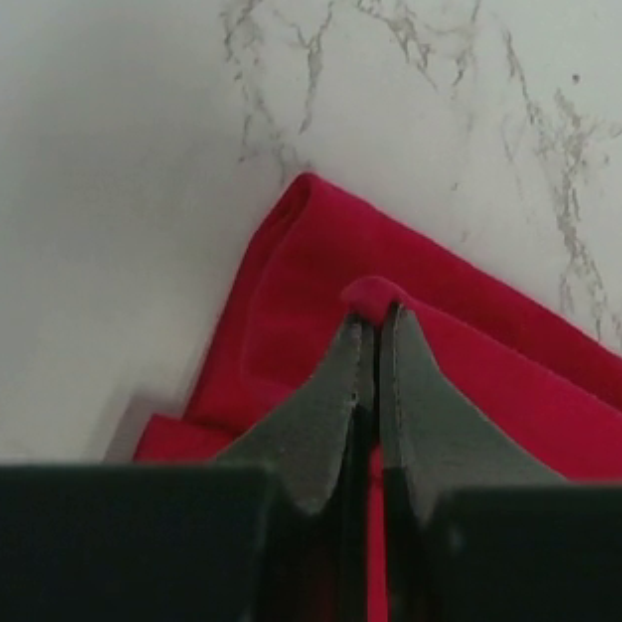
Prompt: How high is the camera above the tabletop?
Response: 20.0 cm

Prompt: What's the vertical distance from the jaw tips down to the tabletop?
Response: 7.0 cm

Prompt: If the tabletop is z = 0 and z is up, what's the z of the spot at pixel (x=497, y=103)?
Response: 0.0 cm

